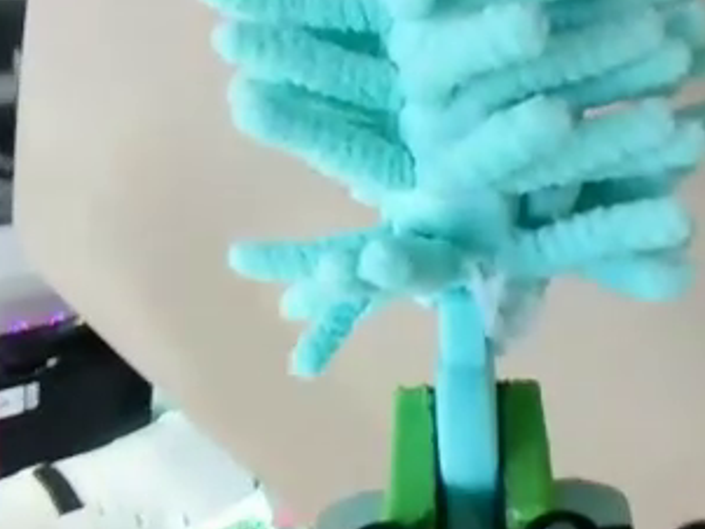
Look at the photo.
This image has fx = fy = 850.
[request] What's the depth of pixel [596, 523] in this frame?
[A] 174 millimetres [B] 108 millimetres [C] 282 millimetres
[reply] [B]
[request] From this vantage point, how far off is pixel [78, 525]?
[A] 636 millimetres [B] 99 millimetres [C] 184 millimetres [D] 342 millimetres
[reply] [A]
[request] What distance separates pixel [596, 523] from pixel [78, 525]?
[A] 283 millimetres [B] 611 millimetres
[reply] [B]
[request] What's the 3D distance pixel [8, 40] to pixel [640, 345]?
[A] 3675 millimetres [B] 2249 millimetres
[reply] [B]
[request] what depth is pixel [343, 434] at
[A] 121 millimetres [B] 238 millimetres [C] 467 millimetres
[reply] [C]
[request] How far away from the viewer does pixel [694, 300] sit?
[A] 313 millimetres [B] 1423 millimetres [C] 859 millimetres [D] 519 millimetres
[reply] [A]
